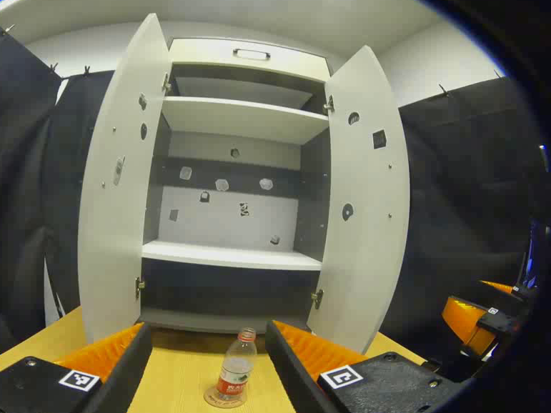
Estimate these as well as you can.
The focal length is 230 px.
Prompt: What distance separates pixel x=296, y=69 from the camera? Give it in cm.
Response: 58.5 cm

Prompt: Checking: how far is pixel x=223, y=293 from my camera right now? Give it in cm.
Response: 71.0 cm

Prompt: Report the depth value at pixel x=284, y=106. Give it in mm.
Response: 827 mm

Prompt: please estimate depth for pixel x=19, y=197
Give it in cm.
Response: 49.8 cm

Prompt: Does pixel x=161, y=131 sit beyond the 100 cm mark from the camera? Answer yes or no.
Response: no

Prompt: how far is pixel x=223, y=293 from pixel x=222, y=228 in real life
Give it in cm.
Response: 26.0 cm

